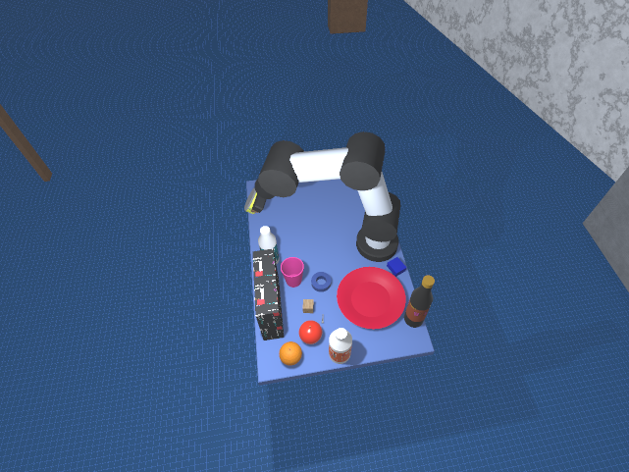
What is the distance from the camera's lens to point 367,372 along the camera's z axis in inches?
81.64

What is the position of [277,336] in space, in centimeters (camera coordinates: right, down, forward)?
(-10.4, 28.6, 120.1)

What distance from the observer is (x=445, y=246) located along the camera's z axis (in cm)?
250.1

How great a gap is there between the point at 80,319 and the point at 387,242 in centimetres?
180.7

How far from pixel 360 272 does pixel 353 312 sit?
5.44 inches

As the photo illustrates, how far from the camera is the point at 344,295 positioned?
1.277 meters

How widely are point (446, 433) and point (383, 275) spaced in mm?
1059

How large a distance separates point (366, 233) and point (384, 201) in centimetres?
13.0

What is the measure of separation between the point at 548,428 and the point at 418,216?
134.8 cm

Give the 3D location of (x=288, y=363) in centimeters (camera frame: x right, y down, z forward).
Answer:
(-7.0, 34.5, 113.6)

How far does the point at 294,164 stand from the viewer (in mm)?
1113

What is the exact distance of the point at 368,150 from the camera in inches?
41.51

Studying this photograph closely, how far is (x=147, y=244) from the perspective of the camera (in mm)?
2570

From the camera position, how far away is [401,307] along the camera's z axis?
1239 millimetres

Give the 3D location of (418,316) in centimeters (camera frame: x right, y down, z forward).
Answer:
(29.6, 22.8, 115.8)

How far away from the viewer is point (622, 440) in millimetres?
1844

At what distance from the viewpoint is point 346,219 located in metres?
1.468

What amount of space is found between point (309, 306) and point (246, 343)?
1061 mm
